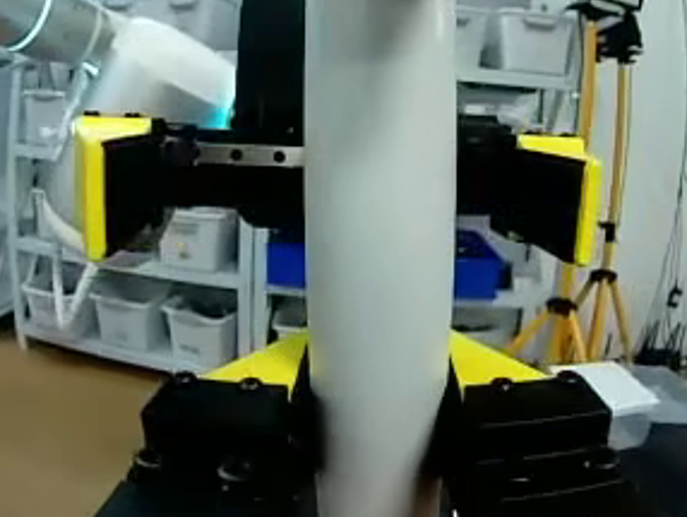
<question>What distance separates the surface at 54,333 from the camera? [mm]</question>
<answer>2041 mm</answer>
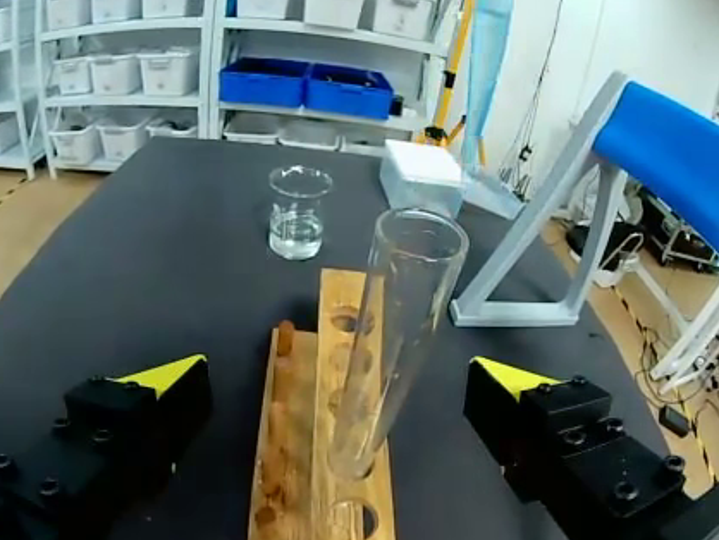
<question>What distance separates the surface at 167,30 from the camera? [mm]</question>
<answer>1624 mm</answer>
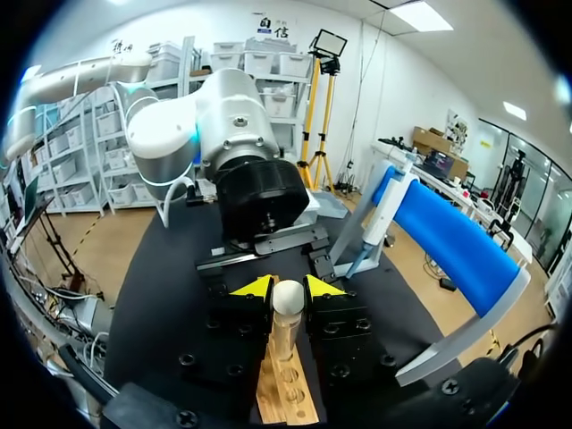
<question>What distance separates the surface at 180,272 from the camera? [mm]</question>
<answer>364 mm</answer>
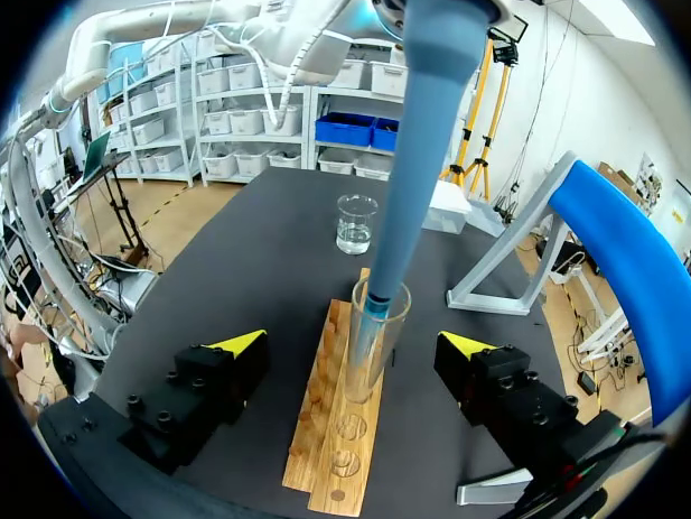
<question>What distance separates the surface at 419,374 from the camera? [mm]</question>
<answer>252 mm</answer>
